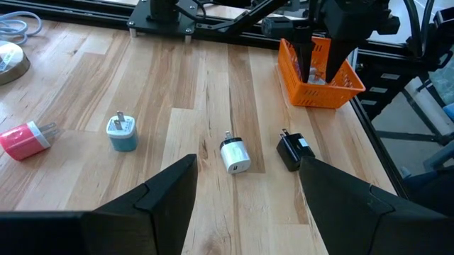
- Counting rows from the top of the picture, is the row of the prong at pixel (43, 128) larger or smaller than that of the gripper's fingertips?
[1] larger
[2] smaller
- 2
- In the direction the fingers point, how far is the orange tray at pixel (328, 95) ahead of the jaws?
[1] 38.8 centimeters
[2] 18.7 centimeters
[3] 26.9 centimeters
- 3
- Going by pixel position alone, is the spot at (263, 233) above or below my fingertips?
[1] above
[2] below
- 2
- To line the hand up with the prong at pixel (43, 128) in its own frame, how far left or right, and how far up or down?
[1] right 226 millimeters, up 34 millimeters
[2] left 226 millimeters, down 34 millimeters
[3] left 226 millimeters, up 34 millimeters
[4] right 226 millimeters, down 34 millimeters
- 2
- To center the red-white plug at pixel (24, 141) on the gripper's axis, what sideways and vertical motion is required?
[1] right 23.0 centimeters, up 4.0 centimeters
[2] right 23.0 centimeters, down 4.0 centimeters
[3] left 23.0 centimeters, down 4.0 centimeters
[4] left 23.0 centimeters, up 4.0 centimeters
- 3
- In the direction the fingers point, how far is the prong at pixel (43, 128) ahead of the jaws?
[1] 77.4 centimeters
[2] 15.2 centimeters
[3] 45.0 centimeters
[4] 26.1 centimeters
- 2
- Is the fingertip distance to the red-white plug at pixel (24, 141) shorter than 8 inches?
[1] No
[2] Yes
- 1
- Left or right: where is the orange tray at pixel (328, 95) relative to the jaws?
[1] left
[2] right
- 2
